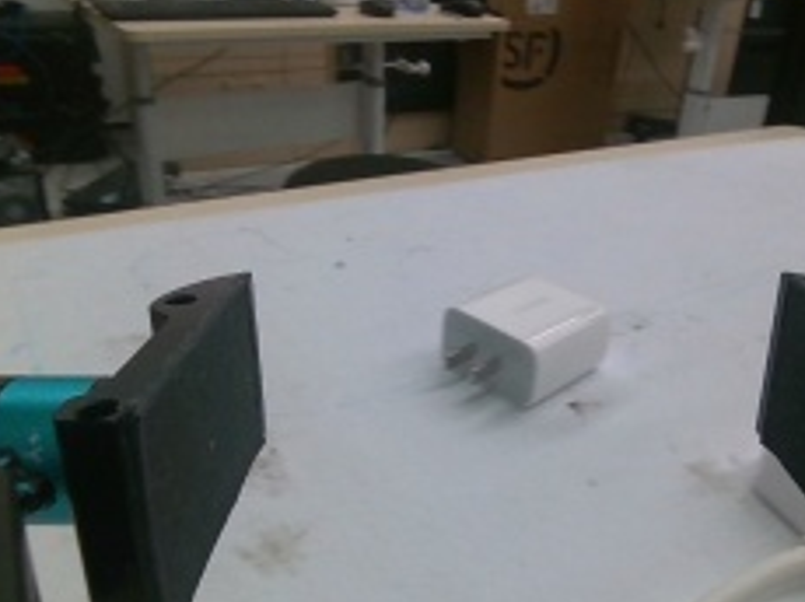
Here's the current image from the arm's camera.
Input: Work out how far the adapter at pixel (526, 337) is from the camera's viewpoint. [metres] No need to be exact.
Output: approx. 0.27 metres
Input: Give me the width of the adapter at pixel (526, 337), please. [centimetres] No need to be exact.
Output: approx. 6 centimetres
